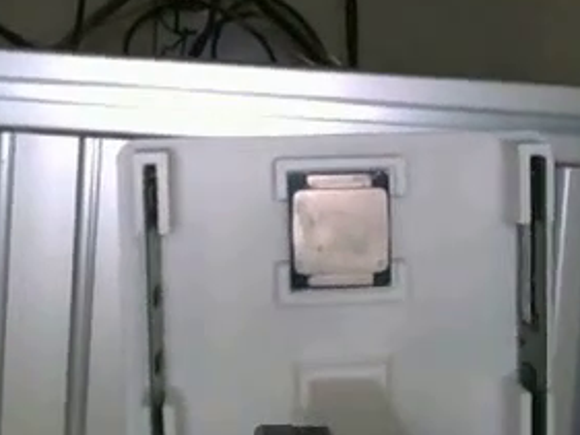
[INFO] distance from camera to the ram near 155,312 (cm): 36
[INFO] less depth (point 9,159 vs point 578,5): point 9,159
[INFO] viewer distance to point 446,425 (cm): 39
[INFO] 3D dist the ram near 155,312 to the processor chip near 337,225 (cm): 9
[INFO] the processor chip near 337,225 distance from lens (cm): 36
